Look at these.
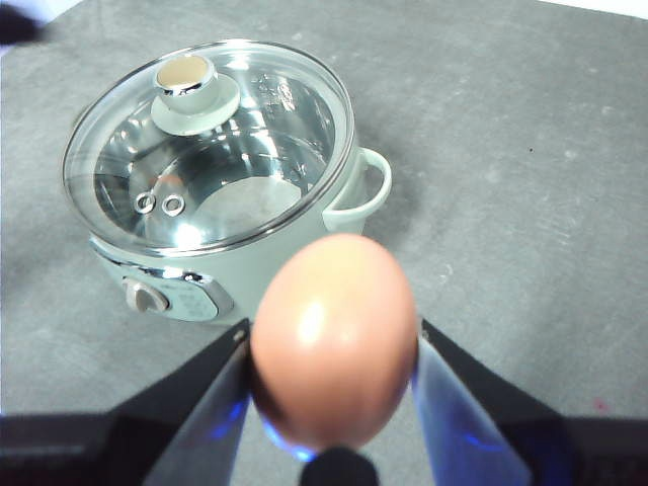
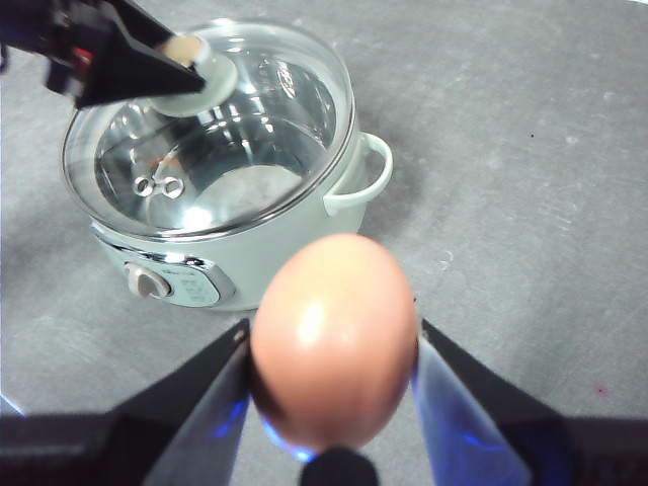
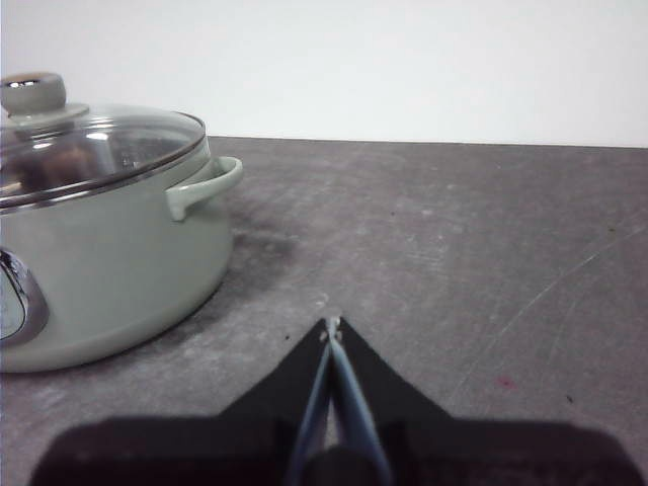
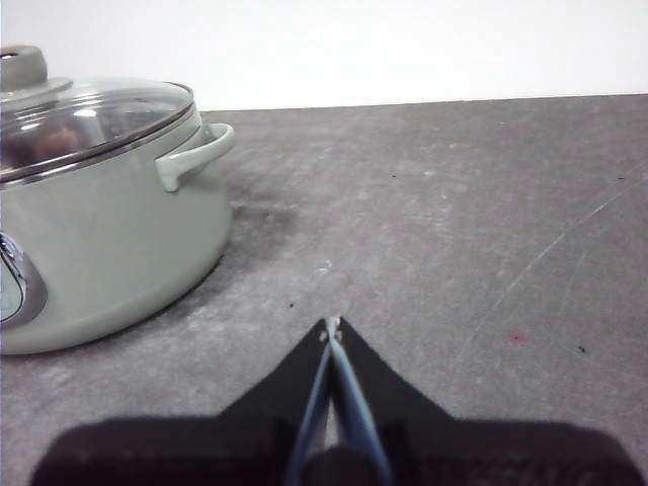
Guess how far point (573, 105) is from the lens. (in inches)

25 inches.

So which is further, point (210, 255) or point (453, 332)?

Point (210, 255).

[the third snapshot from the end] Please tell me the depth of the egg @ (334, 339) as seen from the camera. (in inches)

4 inches.

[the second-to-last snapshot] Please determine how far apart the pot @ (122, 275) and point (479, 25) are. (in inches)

24 inches.

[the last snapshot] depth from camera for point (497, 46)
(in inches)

26 inches.

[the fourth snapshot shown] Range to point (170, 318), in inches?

14 inches.

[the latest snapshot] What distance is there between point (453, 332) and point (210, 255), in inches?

8 inches.

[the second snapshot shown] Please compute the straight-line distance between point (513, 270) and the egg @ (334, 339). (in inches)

14 inches.

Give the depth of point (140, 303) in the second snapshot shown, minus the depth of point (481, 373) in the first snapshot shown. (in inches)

14 inches.

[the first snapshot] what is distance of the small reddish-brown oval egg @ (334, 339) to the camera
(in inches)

4 inches.

